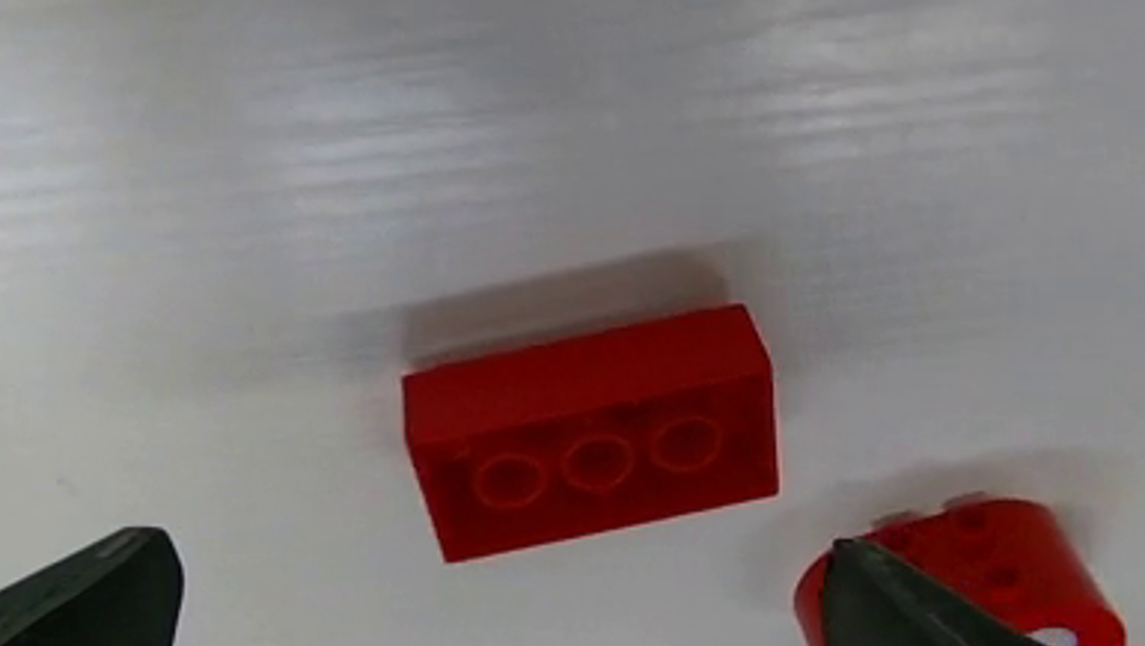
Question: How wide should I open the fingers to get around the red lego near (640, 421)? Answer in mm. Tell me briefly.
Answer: The width across the red lego near (640, 421) works out to 36 millimetres.

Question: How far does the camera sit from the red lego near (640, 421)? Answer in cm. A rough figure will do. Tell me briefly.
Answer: The red lego near (640, 421) appears at a camera distance of 20 centimetres.

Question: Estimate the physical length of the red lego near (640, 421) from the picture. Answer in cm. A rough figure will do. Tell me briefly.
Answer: End to end, the red lego near (640, 421) spans about 6 centimetres.

